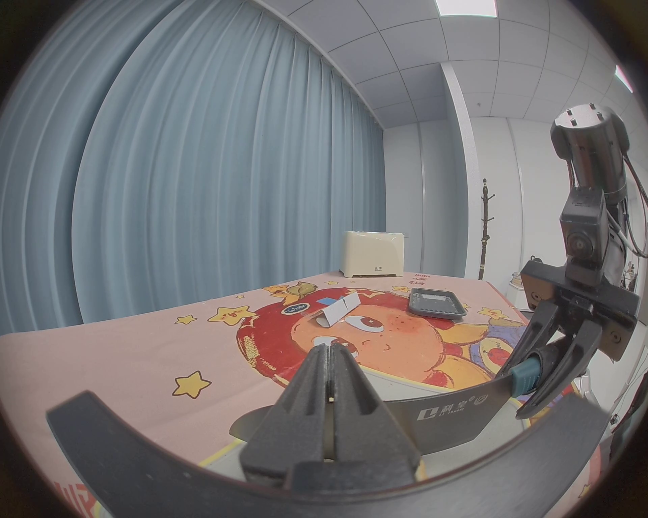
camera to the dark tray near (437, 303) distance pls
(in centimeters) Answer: It's 32.7 centimeters away.
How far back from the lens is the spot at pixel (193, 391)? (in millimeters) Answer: Roughly 110 millimeters.
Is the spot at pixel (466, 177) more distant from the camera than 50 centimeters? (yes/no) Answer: yes
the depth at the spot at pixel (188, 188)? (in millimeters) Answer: About 643 millimeters from the camera.
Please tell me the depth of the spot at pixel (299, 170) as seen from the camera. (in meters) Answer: Estimated at 1.158 meters.
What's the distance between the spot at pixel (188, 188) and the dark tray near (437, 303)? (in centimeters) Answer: Somewhere around 99.6 centimeters.
